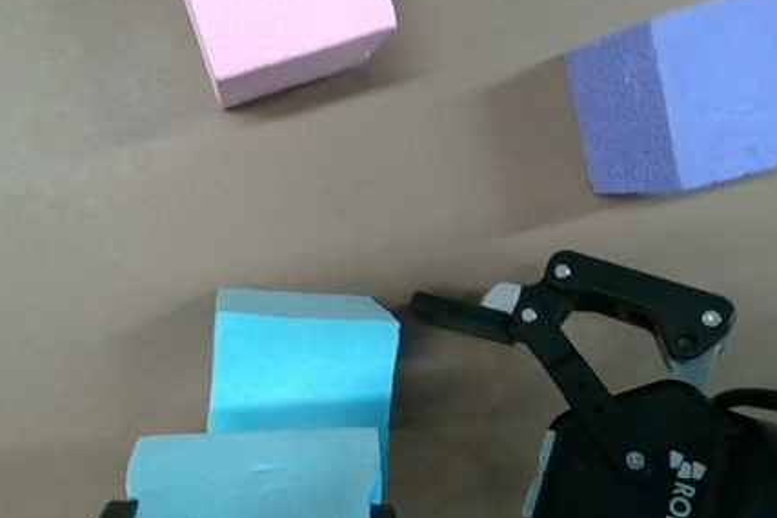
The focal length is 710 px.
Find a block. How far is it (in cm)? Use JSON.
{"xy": [710, 93], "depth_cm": 23.6}
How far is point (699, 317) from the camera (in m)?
0.22
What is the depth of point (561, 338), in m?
0.23
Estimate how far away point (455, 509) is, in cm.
30.7
